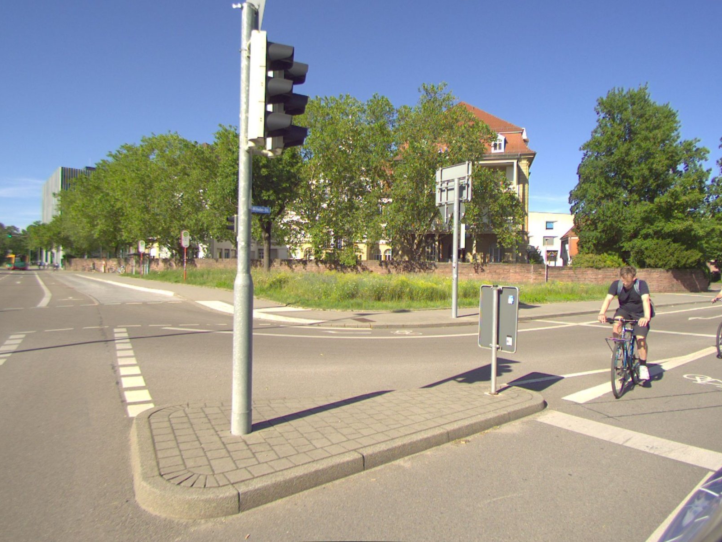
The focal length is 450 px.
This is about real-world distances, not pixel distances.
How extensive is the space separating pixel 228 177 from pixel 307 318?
1650cm

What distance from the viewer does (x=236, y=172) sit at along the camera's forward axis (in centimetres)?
2788

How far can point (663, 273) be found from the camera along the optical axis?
4380 cm

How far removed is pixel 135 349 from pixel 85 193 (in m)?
62.7

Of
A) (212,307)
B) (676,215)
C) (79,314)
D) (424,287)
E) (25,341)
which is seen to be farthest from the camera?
(676,215)

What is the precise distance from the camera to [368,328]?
493 inches

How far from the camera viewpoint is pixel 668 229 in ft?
145

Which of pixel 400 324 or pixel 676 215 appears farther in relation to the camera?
pixel 676 215

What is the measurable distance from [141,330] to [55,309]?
5.84m

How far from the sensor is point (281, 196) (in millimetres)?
29124

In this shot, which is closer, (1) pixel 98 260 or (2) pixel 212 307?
(2) pixel 212 307

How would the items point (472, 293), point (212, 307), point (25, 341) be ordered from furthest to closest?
1. point (472, 293)
2. point (212, 307)
3. point (25, 341)

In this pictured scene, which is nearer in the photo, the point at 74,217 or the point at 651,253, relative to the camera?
the point at 651,253

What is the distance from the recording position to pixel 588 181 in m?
66.7

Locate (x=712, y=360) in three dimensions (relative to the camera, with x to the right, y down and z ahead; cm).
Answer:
(638, 157, 826)

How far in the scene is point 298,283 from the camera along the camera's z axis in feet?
65.4

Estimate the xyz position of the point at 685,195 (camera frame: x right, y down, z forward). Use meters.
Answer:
(31.42, -7.02, 43.88)

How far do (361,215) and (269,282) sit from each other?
21315 mm

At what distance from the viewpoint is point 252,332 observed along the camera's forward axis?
10.6 metres

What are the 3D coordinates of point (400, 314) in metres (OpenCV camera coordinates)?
(1.32, 1.42, 15.13)

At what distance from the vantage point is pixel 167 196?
4974 cm

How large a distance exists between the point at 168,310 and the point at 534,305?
15516mm

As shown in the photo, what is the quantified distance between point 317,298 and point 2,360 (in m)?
11.3
